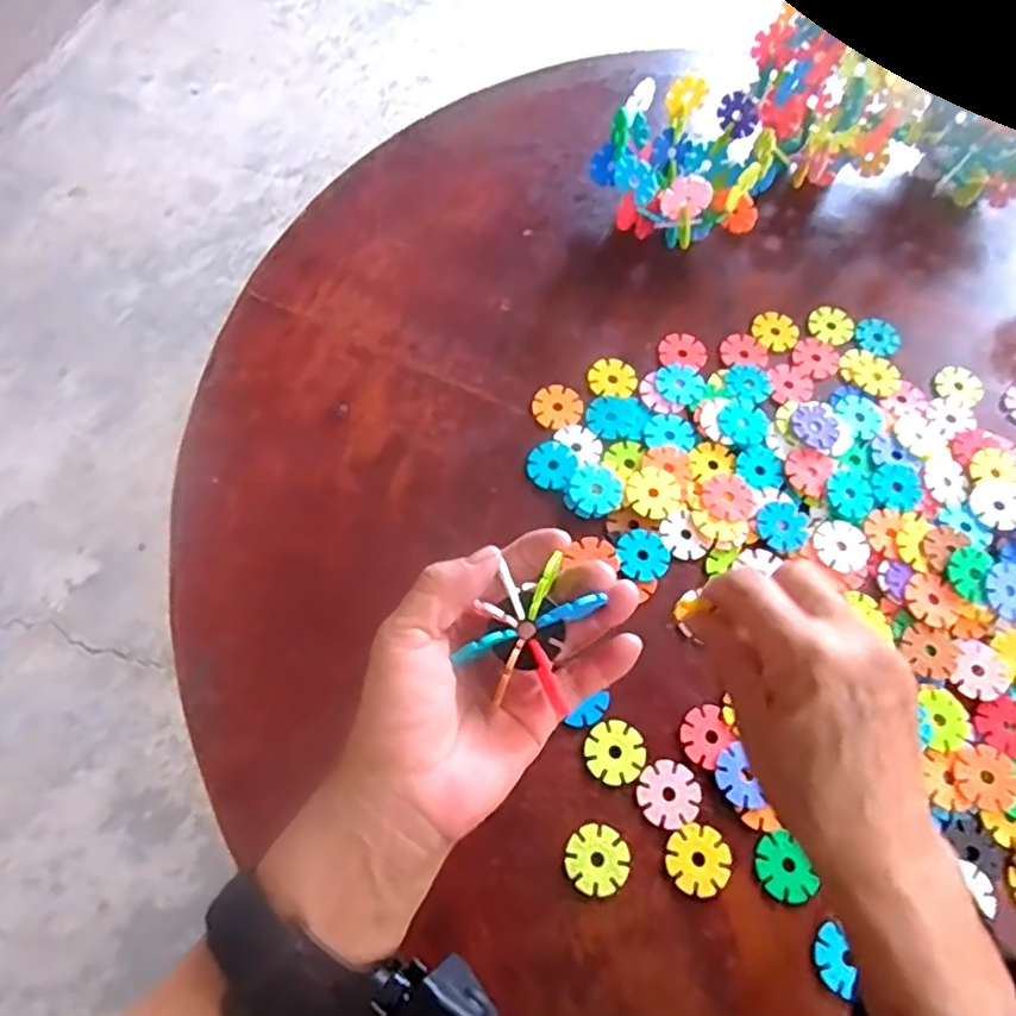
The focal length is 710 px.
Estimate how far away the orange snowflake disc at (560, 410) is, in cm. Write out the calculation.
Opposite edges: (530, 407), (584, 407)
Real size ≈ 3.5 cm
Size in pixels = 584 - 530 = 54 px
Distance from the camera = focal length × real size / size in pixels = 710 × 3.5 / 54 = 46.0 cm
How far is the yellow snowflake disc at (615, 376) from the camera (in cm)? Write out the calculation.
Opposite edges: (586, 378), (638, 378)
Real size ≈ 3.4 cm
Size in pixels = 638 - 586 = 52 px
Distance from the camera = focal length × real size / size in pixels = 710 × 3.4 / 52 = 46.4 cm
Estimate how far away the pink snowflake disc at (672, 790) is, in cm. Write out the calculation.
Opposite edges: (668, 759), (668, 831)
Real size ≈ 3.6 cm
Size in pixels = 831 - 759 = 72 px
Distance from the camera = focal length × real size / size in pixels = 710 × 3.6 / 72 = 35.5 cm
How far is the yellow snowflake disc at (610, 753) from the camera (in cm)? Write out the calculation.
Opposite edges: (613, 718), (613, 787)
Real size ≈ 3.6 cm
Size in pixels = 787 - 718 = 69 px
Distance from the camera = focal length × real size / size in pixels = 710 × 3.6 / 69 = 37.0 cm
